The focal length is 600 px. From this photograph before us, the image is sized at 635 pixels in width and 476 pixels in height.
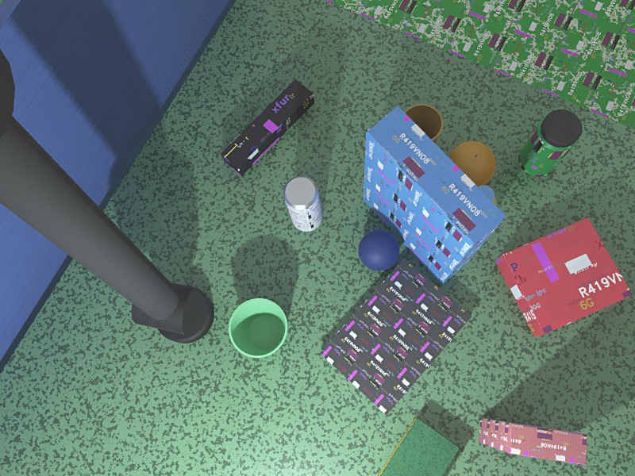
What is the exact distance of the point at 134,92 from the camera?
1003mm

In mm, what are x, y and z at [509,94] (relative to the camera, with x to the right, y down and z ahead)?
(341, -256, 1056)

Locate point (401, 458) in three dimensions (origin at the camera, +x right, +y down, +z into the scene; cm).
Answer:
(12.3, 32.6, 87.8)

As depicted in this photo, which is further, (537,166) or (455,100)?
(455,100)

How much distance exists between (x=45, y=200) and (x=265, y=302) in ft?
1.554

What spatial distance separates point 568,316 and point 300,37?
2.218 feet

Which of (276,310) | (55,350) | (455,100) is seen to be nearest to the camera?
(276,310)

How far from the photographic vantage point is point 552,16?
1844 millimetres

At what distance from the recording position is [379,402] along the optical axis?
911 millimetres

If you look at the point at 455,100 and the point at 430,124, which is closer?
the point at 430,124

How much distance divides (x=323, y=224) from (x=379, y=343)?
0.728ft

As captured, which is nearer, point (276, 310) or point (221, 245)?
point (276, 310)

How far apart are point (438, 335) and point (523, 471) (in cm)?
23.6

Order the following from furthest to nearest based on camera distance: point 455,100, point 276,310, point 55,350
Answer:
1. point 455,100
2. point 55,350
3. point 276,310

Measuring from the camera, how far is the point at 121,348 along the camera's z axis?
0.981 meters

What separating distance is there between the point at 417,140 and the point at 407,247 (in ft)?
0.915

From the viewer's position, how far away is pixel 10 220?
2.831 ft

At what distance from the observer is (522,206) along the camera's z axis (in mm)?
1002

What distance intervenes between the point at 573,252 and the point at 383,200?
12.08 inches

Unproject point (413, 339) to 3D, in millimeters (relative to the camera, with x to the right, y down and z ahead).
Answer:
(150, 159, 933)

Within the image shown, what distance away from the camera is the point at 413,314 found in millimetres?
943

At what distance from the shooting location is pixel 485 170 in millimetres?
955

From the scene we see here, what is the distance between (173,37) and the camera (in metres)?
1.036
